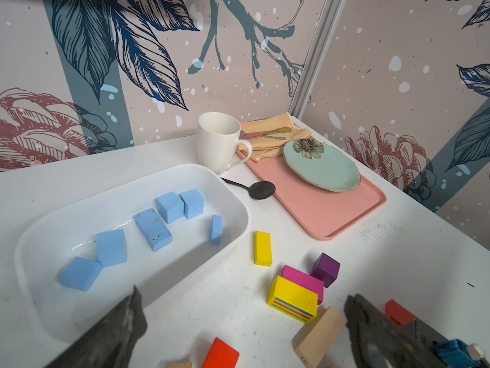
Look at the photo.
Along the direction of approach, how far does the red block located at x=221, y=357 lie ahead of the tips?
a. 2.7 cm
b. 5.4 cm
b. 5.4 cm
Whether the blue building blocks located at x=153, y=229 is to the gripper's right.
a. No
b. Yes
a. No
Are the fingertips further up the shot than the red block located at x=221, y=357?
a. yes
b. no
a. yes
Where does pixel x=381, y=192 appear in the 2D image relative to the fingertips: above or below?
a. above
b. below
a. above
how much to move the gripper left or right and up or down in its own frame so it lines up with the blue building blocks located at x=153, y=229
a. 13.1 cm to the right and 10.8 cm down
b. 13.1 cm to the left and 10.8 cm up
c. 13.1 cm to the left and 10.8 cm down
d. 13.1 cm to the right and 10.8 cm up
c. 13.1 cm to the left and 10.8 cm down
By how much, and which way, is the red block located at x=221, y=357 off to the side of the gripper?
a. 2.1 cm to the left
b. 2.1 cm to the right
a. 2.1 cm to the left
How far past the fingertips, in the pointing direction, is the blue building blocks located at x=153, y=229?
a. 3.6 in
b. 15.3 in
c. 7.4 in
c. 7.4 in
